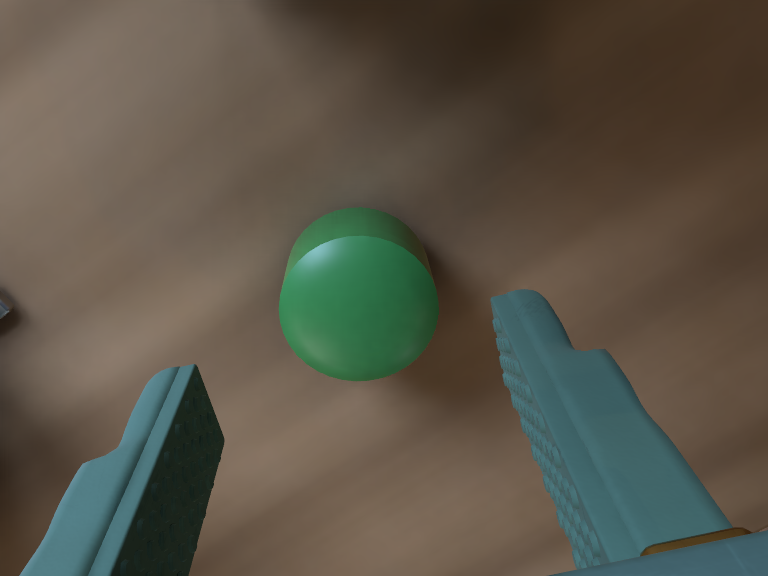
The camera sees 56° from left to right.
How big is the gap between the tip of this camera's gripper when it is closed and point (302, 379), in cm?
6.7

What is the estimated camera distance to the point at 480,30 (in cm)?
18.0

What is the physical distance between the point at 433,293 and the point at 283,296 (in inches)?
1.46

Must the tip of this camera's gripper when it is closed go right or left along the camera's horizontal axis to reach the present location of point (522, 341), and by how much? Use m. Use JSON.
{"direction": "right", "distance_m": 0.031}

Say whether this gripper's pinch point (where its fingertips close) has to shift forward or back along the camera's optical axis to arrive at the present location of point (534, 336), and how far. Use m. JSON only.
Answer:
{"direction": "back", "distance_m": 0.025}

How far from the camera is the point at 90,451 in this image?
0.22 m

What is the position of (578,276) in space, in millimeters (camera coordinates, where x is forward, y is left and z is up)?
(206, -55, 3)

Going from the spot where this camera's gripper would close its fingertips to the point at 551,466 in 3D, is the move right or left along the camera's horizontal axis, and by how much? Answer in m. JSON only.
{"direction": "right", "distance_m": 0.031}

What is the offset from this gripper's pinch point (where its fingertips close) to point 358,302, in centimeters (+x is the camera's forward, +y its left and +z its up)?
(2.3, 0.0, 1.4)

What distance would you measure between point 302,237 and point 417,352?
0.141 ft

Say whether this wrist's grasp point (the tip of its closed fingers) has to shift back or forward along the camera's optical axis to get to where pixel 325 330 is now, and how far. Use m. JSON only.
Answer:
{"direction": "forward", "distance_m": 0.026}

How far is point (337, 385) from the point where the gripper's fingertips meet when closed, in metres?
0.07

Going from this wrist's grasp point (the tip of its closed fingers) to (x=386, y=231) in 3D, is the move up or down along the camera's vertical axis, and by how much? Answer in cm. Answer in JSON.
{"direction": "up", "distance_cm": 3.1}

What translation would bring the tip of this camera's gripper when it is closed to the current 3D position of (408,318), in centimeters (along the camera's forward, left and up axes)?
(2.6, -1.2, 1.0)

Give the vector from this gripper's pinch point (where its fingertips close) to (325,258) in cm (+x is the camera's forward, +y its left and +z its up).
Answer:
(2.1, 0.8, 2.4)

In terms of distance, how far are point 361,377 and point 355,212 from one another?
1.71 inches

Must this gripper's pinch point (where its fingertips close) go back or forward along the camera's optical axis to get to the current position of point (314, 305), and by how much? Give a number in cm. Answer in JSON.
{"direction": "forward", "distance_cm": 2.3}

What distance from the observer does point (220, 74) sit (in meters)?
0.18

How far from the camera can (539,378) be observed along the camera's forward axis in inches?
4.51

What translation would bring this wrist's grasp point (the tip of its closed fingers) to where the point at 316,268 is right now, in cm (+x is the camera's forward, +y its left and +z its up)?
(2.2, 1.0, 2.2)
